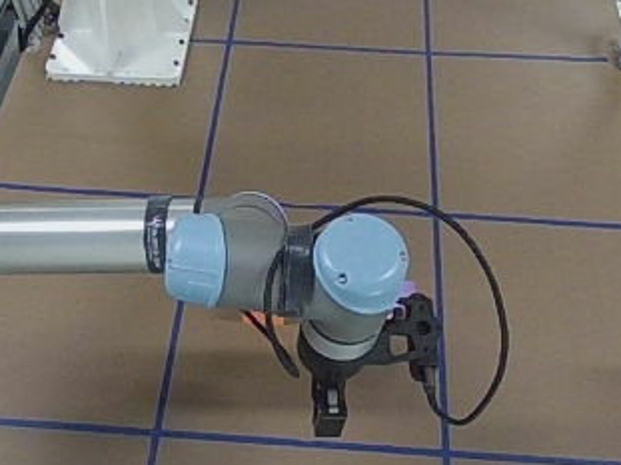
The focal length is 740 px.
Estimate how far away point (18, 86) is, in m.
1.400
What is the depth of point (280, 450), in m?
1.007
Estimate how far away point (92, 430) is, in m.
1.021
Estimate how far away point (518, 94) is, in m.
1.403
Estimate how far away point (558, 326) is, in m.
1.117
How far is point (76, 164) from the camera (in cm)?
129.9
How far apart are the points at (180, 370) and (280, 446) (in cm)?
18.5
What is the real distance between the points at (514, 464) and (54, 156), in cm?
90.3
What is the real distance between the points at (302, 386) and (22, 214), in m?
0.498
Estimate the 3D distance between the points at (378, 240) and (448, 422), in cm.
53.9
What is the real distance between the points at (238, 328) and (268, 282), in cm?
54.1
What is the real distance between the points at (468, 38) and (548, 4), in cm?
20.9
